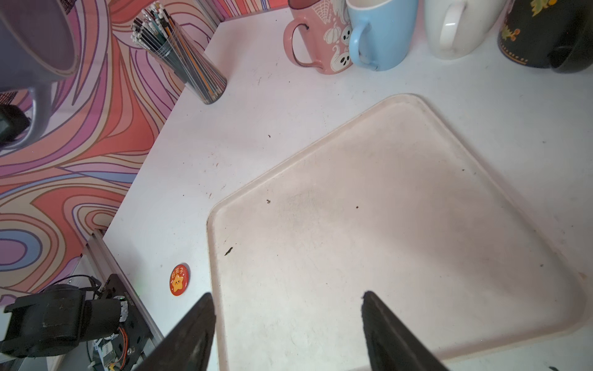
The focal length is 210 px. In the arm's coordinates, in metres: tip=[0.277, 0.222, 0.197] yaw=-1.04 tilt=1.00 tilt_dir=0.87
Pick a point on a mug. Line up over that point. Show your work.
Mug: pixel (384, 21)
Spot straight below the gripper: (354, 294)
Error right in the picture ≈ 0.092 m
Error up in the picture ≈ 0.278 m
Picture right, in the arm's axes = (cos(yaw), sin(yaw)) = (cos(-1.04), sin(-1.04)) = (0.506, -0.862)
Picture up, in the arm's axes = (-sin(yaw), cos(yaw)) = (0.862, 0.506)
Move = error right × picture right + error up × picture up = 0.092 × (0.506, -0.862) + 0.278 × (0.862, 0.506) = (0.286, 0.061) m
New position = tip + move = (0.277, 0.222) + (0.286, 0.061) = (0.563, 0.283) m
Length of the move = √(0.286² + 0.061²) = 0.292 m
Already lined up (within 0.02 m)? 0.292 ≥ 0.02, so no
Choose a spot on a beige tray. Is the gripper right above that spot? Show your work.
Beige tray: pixel (381, 211)
Spot straight below the gripper: (354, 294)
Error right in the picture ≈ 0.046 m
Error up in the picture ≈ 0.086 m
Picture right, in the arm's axes = (cos(yaw), sin(yaw)) = (cos(-1.04), sin(-1.04)) = (0.506, -0.862)
Picture up, in the arm's axes = (-sin(yaw), cos(yaw)) = (0.862, 0.506)
Move = error right × picture right + error up × picture up = 0.046 × (0.506, -0.862) + 0.086 × (0.862, 0.506) = (0.097, 0.004) m
New position = tip + move = (0.277, 0.222) + (0.097, 0.004) = (0.374, 0.226) m
Length of the move = √(0.097² + 0.004²) = 0.097 m
Lined up (within 0.02 m)? 0.097 ≥ 0.02, so no
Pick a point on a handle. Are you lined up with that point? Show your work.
Handle: pixel (454, 18)
Spot straight below the gripper: (354, 294)
Error right in the picture ≈ 0.147 m
Error up in the picture ≈ 0.230 m
Picture right, in the arm's axes = (cos(yaw), sin(yaw)) = (cos(-1.04), sin(-1.04)) = (0.506, -0.862)
Picture up, in the arm's axes = (-sin(yaw), cos(yaw)) = (0.862, 0.506)
Move = error right × picture right + error up × picture up = 0.147 × (0.506, -0.862) + 0.230 × (0.862, 0.506) = (0.273, -0.010) m
New position = tip + move = (0.277, 0.222) + (0.273, -0.010) = (0.550, 0.212) m
Length of the move = √(0.273² + (-0.010)²) = 0.273 m
Lined up (within 0.02 m)? 0.273 ≥ 0.02, so no
